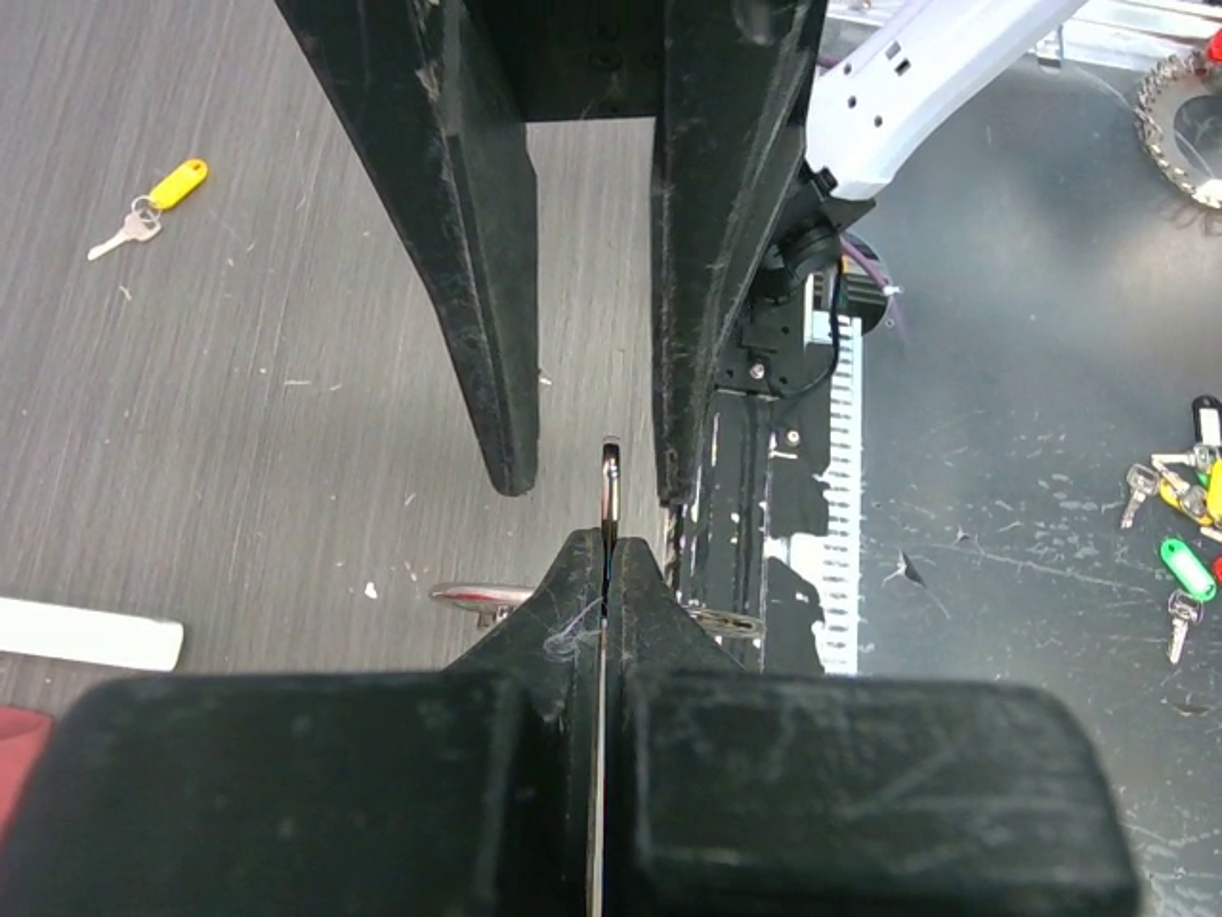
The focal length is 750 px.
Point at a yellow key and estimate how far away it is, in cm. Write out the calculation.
Pixel: (188, 176)
Endpoints: (153, 206), (203, 161)
Apparent size = sqrt((203 - 153)^2 + (206 - 161)^2) = 67 px
Physical size ≈ 4.8 cm
Depth = focal length * physical size / apparent size = 750 * 4.8 / 67 = 53.7 cm
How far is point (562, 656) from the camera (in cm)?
8.5
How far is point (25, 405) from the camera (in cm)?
48.9
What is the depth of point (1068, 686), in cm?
51.8
